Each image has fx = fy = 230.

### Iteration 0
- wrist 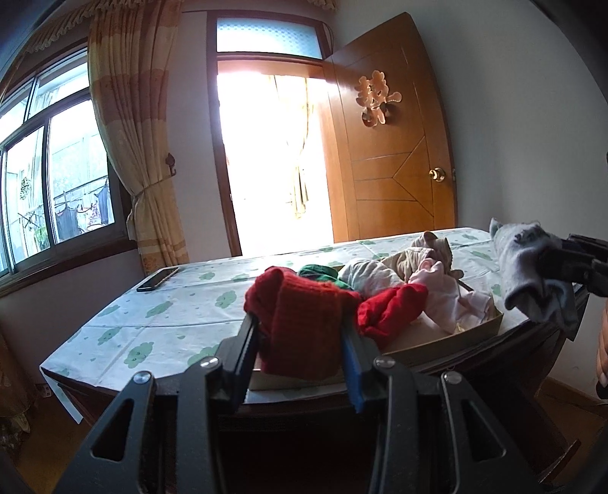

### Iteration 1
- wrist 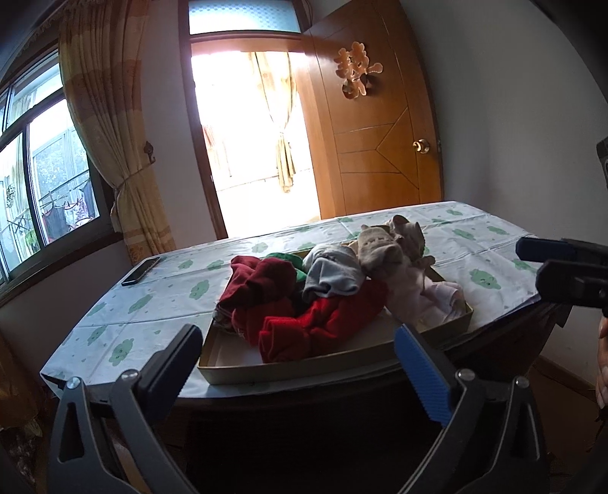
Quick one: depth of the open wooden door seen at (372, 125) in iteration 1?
The open wooden door seen at (372, 125) in iteration 1 sits about 0.932 m away.

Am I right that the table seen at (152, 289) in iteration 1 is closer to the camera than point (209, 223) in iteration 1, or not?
yes

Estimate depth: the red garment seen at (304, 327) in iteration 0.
Approximately 0.100 m.

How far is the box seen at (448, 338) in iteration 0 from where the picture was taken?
I'd estimate 0.178 m.

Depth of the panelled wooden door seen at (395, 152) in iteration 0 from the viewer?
0.969 m or so.

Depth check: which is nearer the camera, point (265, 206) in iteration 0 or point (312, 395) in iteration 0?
Looks like point (312, 395) in iteration 0.

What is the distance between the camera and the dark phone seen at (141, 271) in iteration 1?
Maybe 0.564 m.

